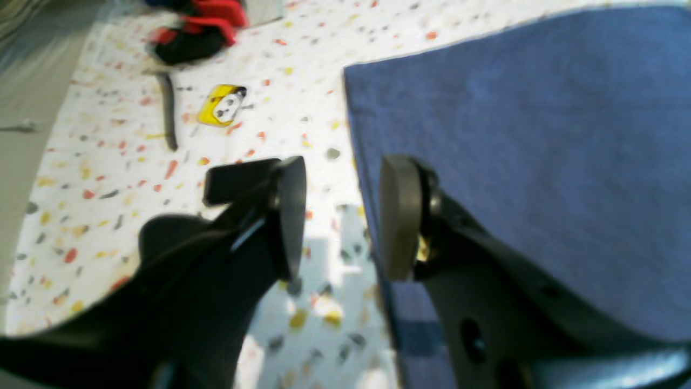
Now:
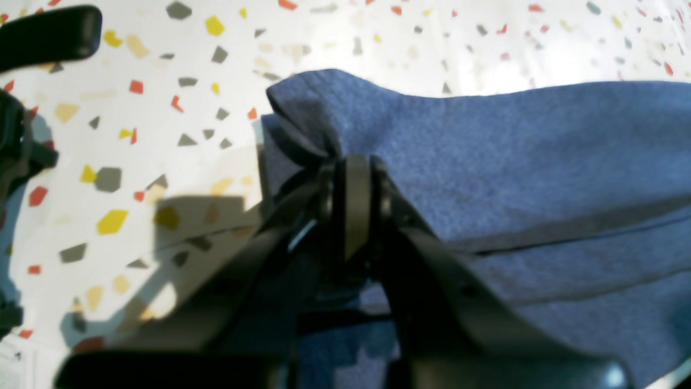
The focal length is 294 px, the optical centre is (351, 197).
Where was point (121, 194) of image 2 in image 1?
[302, 297]
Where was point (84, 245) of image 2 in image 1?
[282, 336]
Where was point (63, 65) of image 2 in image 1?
hidden
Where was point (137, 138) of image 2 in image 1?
[312, 254]
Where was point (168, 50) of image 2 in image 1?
[328, 186]
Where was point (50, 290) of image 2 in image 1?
[262, 369]
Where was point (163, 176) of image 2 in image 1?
[330, 284]
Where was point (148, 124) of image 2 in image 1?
[318, 243]
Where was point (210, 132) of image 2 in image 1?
[360, 247]
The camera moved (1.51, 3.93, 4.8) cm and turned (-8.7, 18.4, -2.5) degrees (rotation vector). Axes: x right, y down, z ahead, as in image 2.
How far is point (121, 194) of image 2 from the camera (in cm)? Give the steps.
In image 1: (302, 297)
Lens distortion: small
Without the rotation = (302, 297) rotated by (8.7, -18.4, 2.5) degrees = (196, 253)
Shift in x = 196 - 121 = 75 px
Pixels from centre = 196 - 351 = -155 px
Depth = (focal length · move right - pixels from centre · move ahead) / shift = (294 · 1.51 - (-155) · 4.8) / 75 = (443.94 - (-744)) / 75 = 1187.94 / 75 = 15.8 cm
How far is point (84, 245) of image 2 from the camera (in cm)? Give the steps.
In image 1: (282, 336)
Lens distortion: small
Without the rotation = (282, 336) rotated by (8.7, -18.4, 2.5) degrees = (172, 294)
Shift in x = 172 - 84 = 88 px
Pixels from centre = 172 - 351 = -179 px
Depth = (focal length · move right - pixels from centre · move ahead) / shift = (294 · 1.51 - (-179) · 4.8) / 88 = (443.94 - (-859.2)) / 88 = 1303.14 / 88 = 14.8 cm
